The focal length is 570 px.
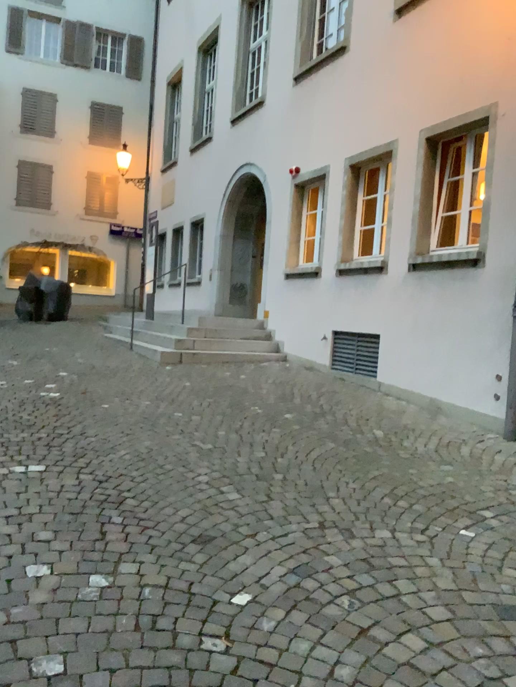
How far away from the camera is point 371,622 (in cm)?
227

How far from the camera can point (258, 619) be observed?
2227 millimetres

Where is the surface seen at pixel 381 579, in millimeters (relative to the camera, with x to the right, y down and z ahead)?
(564, 1105, 2592)

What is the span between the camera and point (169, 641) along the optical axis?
205 cm

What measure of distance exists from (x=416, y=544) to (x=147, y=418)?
104 inches

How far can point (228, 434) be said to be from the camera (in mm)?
4637

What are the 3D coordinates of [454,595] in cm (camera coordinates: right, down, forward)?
(86, 113, 250)

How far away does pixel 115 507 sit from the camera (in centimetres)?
313

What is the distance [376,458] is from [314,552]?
162 cm

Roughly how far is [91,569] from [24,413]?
2.58 meters

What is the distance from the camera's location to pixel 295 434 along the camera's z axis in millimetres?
4754

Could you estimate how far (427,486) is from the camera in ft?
12.5

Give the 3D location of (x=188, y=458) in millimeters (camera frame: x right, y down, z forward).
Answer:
(-484, 866, 4027)

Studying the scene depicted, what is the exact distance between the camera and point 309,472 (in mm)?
3930

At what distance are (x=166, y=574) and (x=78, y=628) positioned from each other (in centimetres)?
50

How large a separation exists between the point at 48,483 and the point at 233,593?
150 centimetres

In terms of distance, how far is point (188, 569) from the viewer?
256cm
